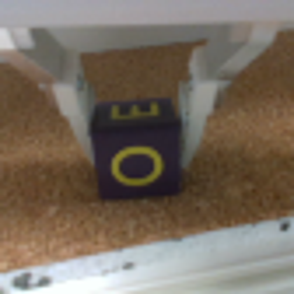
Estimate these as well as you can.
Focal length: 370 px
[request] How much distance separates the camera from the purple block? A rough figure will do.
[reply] 0.16 m.
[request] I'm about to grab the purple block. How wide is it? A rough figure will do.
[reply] 0.03 m.
